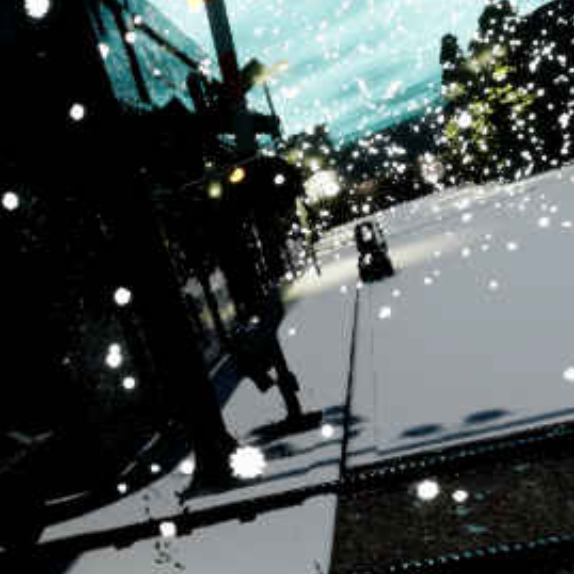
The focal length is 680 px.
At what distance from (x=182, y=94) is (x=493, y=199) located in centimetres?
3180

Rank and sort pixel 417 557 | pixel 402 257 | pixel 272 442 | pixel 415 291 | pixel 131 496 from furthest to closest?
pixel 402 257 → pixel 415 291 → pixel 272 442 → pixel 131 496 → pixel 417 557

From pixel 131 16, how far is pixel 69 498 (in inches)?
623

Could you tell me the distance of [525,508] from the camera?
20.6 ft

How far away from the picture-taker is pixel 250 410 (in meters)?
12.4

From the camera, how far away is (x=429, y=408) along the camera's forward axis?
10449 mm

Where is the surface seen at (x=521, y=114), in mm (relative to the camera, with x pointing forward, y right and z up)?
(64866, 17735, 12768)

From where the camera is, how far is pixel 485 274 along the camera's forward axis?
21.5 metres

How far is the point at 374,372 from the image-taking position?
13.7 m

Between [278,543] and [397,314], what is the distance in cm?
1323

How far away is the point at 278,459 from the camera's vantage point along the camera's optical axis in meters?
9.12

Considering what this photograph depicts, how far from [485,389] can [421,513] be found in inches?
170

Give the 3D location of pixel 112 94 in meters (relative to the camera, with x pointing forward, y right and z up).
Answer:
(8.48, -2.12, 2.21)

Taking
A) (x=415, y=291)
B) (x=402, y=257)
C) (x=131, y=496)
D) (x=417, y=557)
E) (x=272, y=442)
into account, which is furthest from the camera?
(x=402, y=257)

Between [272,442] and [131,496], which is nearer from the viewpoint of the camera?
[131,496]

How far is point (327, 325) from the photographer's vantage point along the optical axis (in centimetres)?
1955

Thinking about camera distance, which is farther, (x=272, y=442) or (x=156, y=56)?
(x=156, y=56)

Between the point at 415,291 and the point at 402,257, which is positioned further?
the point at 402,257

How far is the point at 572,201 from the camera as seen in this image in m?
33.8

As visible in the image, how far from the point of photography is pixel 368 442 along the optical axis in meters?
9.42

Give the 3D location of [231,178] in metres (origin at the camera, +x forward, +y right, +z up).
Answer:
(10.14, -0.85, 1.44)

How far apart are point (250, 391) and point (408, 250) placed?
2388 cm

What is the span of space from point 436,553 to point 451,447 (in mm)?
2782
